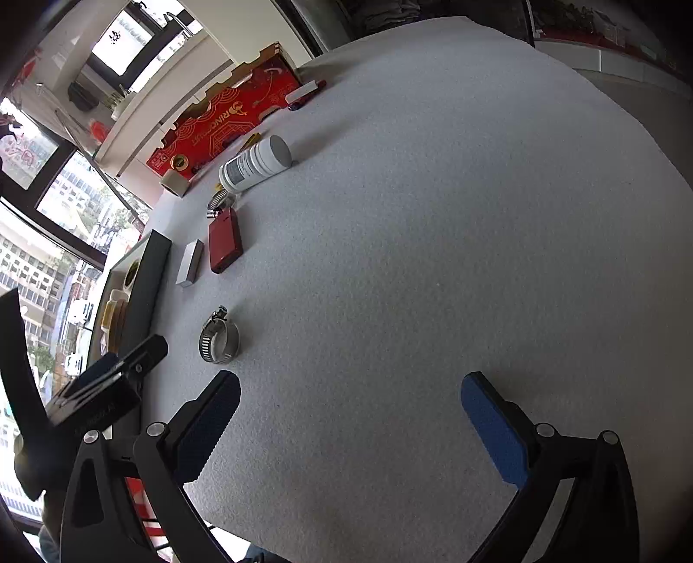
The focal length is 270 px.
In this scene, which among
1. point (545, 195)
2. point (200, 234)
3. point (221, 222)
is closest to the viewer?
point (545, 195)

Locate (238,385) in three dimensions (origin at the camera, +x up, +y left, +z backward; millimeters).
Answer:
(-40, 50, -107)

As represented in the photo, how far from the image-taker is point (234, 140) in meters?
0.357

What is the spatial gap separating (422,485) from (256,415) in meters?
0.108

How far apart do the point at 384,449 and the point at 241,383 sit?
106 mm

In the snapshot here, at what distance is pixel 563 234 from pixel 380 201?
0.121m

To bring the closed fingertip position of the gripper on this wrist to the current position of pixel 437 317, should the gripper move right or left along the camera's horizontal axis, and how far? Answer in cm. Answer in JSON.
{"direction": "right", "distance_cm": 4.3}

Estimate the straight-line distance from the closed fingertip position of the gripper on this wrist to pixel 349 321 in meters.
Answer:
0.031

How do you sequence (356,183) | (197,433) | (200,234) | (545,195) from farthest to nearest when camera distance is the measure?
(200,234) → (356,183) → (545,195) → (197,433)

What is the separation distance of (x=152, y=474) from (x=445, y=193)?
19.5cm

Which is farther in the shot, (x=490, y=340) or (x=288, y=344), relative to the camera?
(x=288, y=344)

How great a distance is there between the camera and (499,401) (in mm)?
81

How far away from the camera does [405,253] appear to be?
0.496 feet

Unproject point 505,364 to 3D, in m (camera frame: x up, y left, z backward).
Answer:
(-0.032, -0.073, -0.107)

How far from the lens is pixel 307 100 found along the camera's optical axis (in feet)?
1.003

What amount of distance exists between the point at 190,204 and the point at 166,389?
267 millimetres

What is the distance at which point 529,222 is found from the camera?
0.408 ft

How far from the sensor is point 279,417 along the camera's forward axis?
0.145 meters

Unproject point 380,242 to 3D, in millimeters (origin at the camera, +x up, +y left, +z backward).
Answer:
(33, -19, -161)

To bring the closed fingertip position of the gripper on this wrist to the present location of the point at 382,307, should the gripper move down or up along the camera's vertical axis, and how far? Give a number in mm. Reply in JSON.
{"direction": "up", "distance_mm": 31}

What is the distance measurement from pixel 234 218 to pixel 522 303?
0.248 m

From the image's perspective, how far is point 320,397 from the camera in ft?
0.459

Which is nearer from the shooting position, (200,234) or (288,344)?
(288,344)

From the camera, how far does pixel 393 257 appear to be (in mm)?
154

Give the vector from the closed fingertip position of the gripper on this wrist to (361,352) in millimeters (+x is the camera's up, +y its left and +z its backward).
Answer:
(6, -5, -11)

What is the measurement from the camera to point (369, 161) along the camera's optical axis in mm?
195

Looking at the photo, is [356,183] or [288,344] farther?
[356,183]
